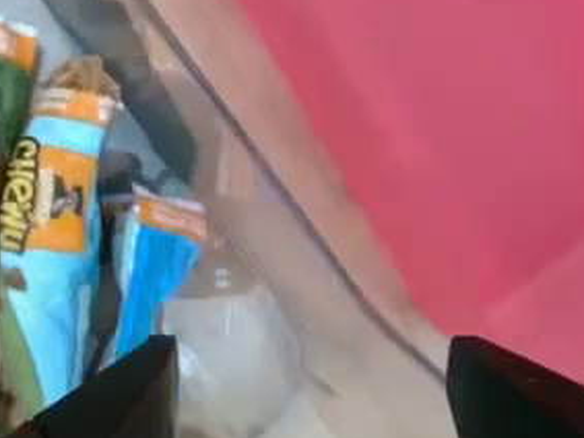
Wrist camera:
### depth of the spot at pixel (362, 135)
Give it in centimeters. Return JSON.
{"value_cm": 25.0}

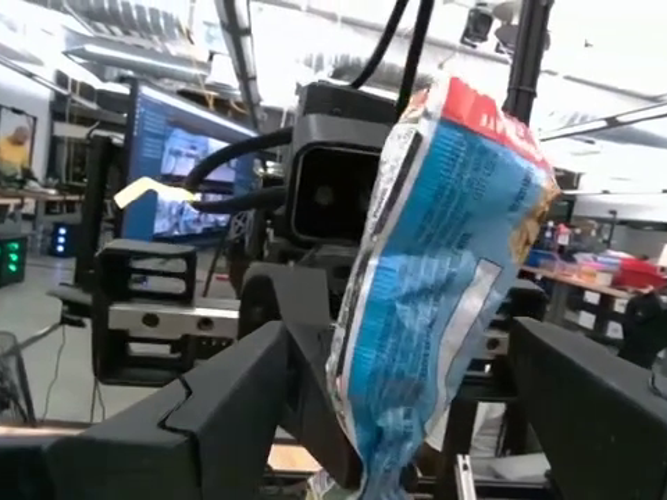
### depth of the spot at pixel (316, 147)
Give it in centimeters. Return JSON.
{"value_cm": 18.3}

